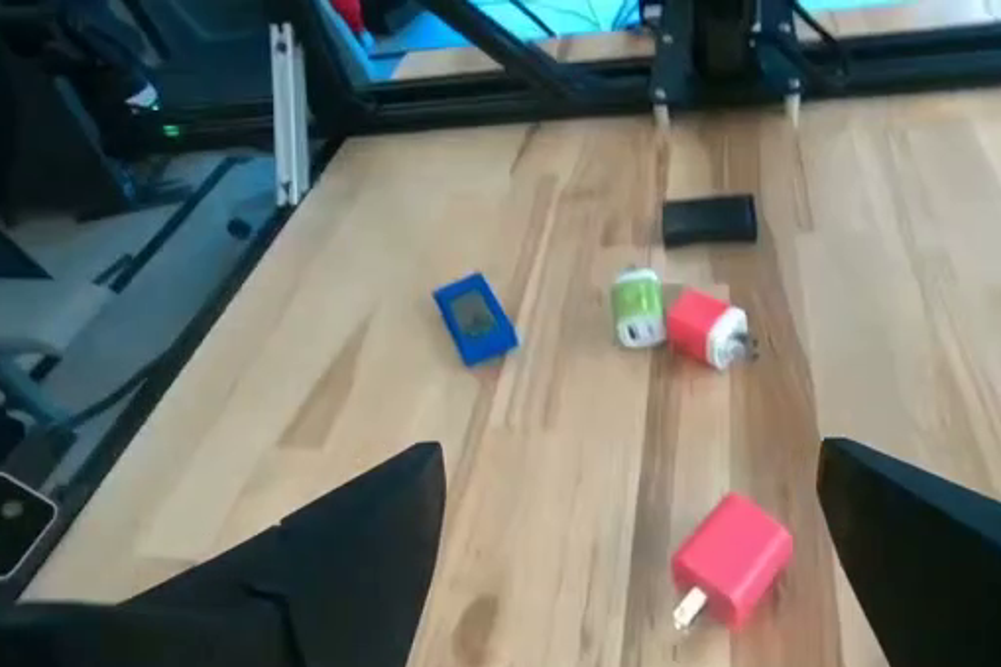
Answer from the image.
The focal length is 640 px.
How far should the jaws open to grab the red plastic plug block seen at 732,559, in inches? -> 1.4 inches
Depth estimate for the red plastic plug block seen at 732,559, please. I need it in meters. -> 0.247 meters
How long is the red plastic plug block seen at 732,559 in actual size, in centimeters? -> 5.7 centimeters
